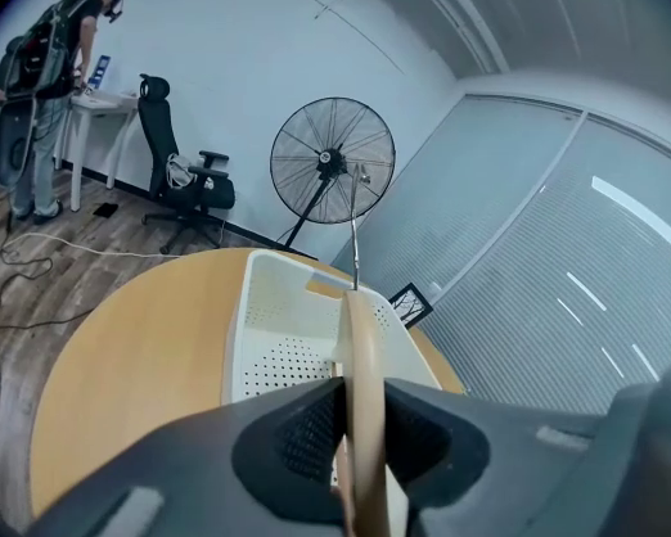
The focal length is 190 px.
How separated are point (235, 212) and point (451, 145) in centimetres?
184.4

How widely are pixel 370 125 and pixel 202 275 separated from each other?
111.6cm

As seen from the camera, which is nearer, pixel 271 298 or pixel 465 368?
pixel 271 298

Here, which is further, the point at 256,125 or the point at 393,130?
the point at 393,130

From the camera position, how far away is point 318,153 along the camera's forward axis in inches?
42.99

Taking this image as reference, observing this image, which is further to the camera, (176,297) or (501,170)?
(501,170)

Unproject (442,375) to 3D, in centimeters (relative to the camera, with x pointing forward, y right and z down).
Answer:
(55.9, 37.1, 37.4)

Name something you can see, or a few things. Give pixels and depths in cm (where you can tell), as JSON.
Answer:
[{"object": "container", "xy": [275, 324], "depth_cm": 30.4}, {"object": "hanger", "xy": [363, 375]}, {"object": "person", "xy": [48, 73]}]

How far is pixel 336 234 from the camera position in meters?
1.918

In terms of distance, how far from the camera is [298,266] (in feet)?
0.853

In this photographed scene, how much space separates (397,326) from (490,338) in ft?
2.457

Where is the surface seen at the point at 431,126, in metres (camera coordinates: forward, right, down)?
(1.445, 0.841, -1.318)

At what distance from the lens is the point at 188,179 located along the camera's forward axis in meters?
1.073

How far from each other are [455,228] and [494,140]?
694 millimetres

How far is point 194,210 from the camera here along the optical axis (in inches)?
50.37

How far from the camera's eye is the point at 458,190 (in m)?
1.065

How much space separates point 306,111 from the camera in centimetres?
95.4

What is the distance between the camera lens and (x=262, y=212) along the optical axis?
1.690 meters
